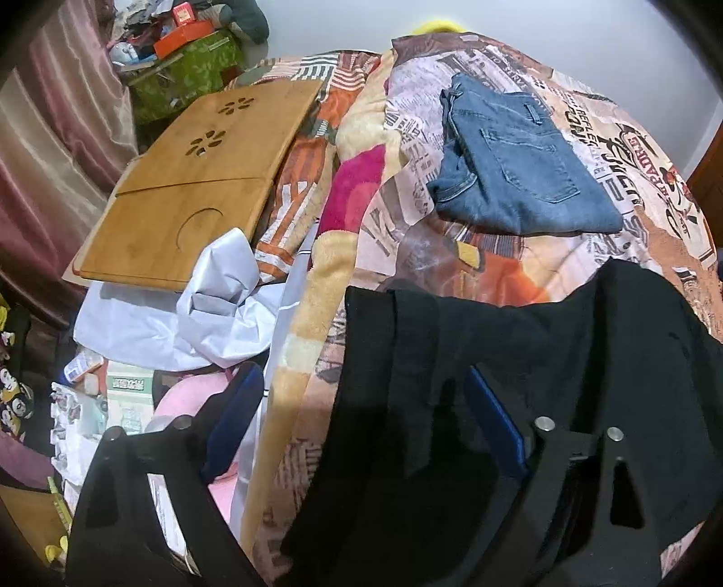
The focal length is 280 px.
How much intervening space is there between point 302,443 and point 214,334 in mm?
158

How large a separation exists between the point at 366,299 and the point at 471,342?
0.207 ft

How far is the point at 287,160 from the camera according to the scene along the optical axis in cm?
37.6

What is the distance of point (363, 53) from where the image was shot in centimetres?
58.2

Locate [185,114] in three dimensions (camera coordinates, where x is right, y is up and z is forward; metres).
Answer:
(-0.396, 0.393, 0.432)

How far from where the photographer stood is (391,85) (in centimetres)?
39.0

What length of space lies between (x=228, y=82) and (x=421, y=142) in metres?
0.84

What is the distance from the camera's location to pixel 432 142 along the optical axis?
0.33 metres

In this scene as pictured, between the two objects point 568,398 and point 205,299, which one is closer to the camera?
point 568,398

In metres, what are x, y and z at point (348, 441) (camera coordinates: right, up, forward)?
(-0.007, -0.070, 0.115)

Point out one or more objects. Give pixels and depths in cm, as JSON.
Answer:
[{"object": "printed blanket", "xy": [451, 252], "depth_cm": 21.4}, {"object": "wooden lap desk", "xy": [195, 181], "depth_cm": 32.3}]

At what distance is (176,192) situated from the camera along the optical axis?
1.035 ft

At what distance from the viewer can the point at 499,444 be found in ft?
0.23

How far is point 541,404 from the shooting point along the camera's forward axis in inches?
5.35

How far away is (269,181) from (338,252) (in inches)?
8.33

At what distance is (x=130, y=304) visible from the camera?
12.80 inches

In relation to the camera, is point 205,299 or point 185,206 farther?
point 185,206

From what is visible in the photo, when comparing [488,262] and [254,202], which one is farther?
[254,202]
